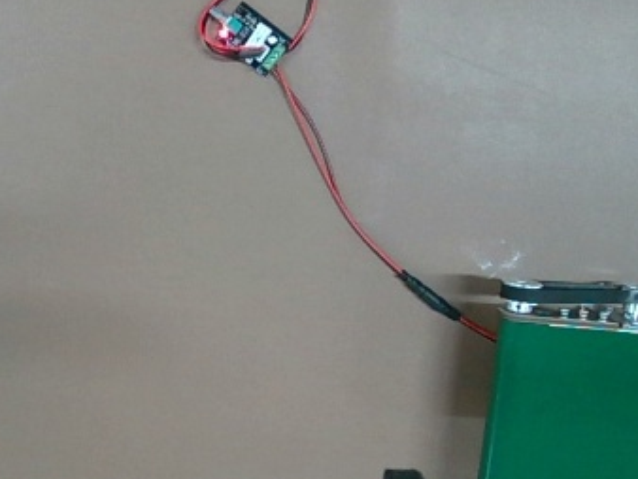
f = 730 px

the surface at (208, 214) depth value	575 mm
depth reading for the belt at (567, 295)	560 mm
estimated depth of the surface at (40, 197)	556 mm
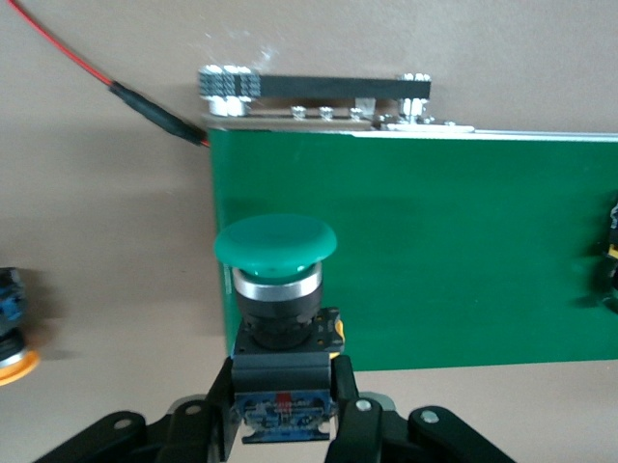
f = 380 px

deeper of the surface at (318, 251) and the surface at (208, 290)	The surface at (208, 290)
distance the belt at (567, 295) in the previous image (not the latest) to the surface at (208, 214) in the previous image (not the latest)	273 mm
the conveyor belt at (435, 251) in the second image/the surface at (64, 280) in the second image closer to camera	The conveyor belt at (435, 251) in the second image
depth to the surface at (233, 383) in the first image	599 mm
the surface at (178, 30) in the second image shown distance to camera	218 mm
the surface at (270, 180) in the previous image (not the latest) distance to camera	577 mm
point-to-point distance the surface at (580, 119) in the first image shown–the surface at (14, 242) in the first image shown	458 mm
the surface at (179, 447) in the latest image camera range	91 mm
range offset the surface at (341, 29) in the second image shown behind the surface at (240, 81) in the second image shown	54 mm
